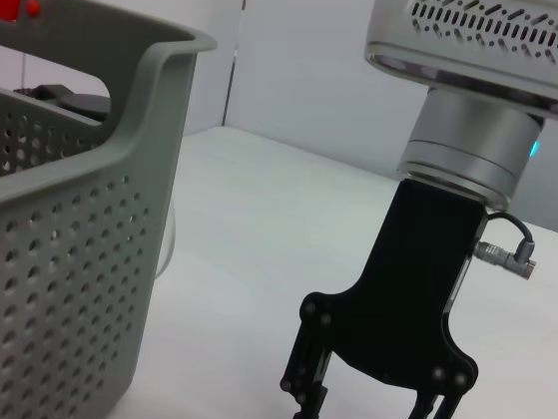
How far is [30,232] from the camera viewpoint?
190 millimetres

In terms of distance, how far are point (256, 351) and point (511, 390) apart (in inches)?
6.86

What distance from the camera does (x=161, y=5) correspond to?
2.145ft

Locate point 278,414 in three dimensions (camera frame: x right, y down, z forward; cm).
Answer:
(-0.1, 11.4, 33.7)

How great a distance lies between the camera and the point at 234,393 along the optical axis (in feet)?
1.133

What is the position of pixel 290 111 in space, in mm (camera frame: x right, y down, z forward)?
(17, -136, 841)

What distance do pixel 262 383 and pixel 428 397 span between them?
0.134 m

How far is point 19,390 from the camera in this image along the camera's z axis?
0.215 m

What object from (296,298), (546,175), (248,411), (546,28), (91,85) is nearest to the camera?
(546,28)

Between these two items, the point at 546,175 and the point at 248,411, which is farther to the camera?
the point at 546,175

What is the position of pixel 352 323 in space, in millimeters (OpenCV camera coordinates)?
(31, 48, 257)

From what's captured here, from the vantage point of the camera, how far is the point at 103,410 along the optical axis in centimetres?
29.3

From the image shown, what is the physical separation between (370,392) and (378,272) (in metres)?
0.149

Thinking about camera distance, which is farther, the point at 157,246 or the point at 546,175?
the point at 546,175

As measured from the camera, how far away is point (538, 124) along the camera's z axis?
0.239 m

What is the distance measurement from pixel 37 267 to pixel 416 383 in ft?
0.500

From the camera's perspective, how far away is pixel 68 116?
1.084 ft

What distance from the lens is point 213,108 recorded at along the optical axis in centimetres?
83.5

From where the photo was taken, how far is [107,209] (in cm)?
23.2

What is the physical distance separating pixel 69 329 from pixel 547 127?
0.684m

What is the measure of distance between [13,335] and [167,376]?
0.516 ft

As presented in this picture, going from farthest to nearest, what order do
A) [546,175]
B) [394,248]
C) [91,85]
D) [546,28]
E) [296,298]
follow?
1. [546,175]
2. [91,85]
3. [296,298]
4. [394,248]
5. [546,28]
